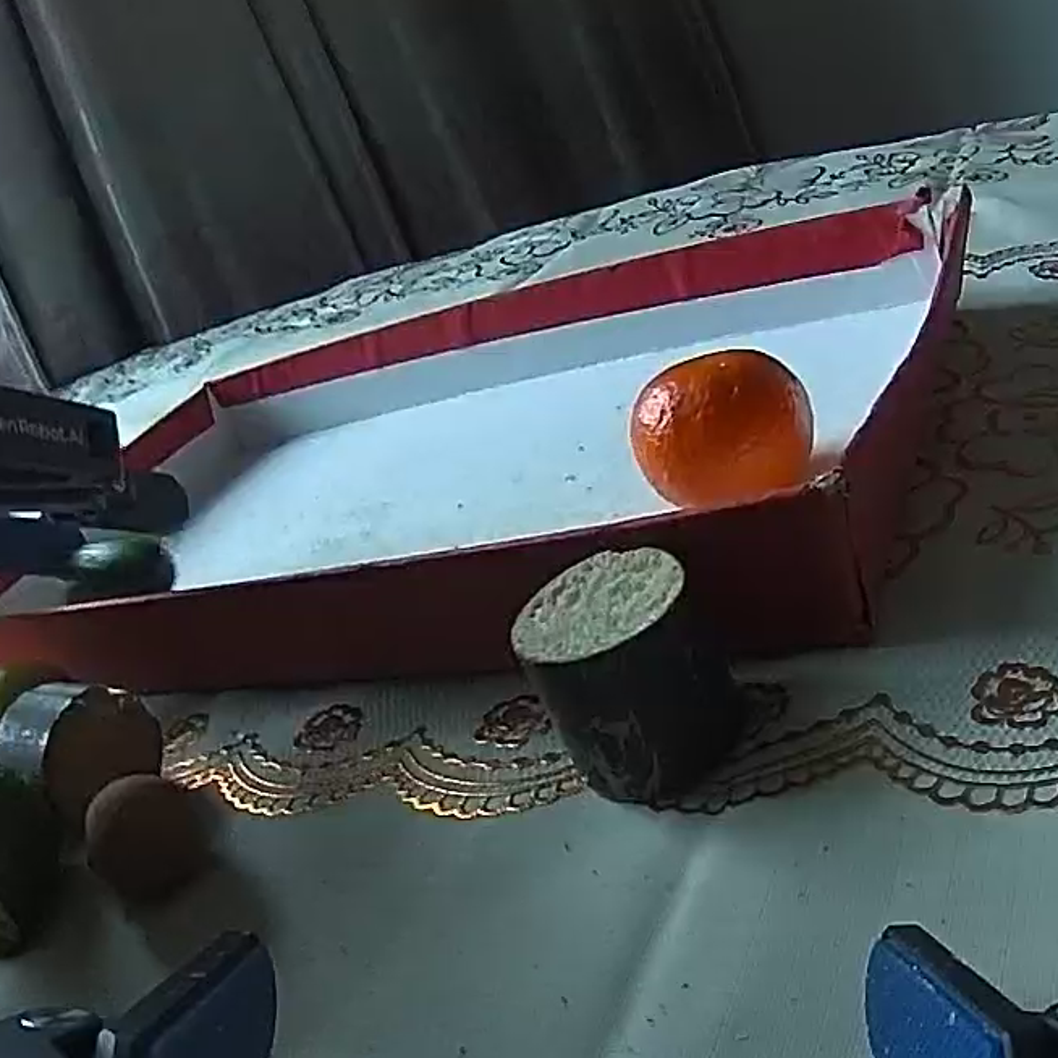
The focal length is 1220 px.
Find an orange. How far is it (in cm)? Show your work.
Location: (723, 429)
Edges: (631, 445), (810, 410)
Size in pixels = sqrt((810 - 631)**2 + (445 - 410)**2) = 182 px
Physical size ~ 4.3 cm
Depth = focal length * physical size / size in pixels = 1220 * 4.3 / 182 = 28.8 cm
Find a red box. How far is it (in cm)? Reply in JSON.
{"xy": [319, 450], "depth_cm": 46.2}
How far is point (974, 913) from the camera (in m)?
0.170
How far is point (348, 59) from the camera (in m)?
1.001
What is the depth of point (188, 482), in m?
0.480
